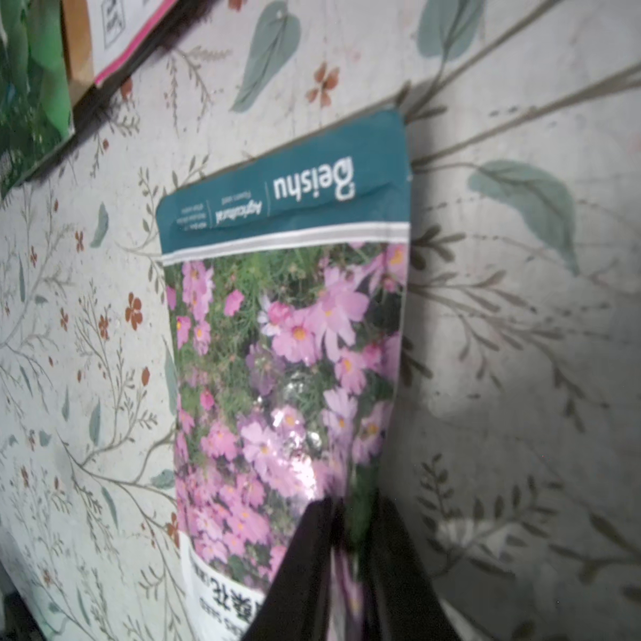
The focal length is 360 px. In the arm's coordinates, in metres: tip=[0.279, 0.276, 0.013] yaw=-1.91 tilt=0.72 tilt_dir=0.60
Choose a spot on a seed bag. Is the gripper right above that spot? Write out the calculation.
Seed bag: at (286, 236)
Spot straight below the gripper: (370, 506)
Offset right in the picture ~ -0.021 m
Offset up in the picture ~ 0.070 m
Picture right, in the arm's axes = (cos(yaw), sin(yaw)) = (cos(-1.91), sin(-1.91)) = (-0.333, -0.943)
Picture up, in the arm's axes = (-sin(yaw), cos(yaw)) = (0.943, -0.333)
Move = offset right * picture right + offset up * picture up = -0.021 * (-0.333, -0.943) + 0.070 * (0.943, -0.333) = (0.073, -0.004) m
Goal = tip + move = (0.279, 0.276) + (0.073, -0.004) = (0.352, 0.272) m
Length of the move = sqrt(0.073**2 + (-0.004)**2) = 0.073 m
Lined up (within 0.02 m)? 0.073 >= 0.02, so no
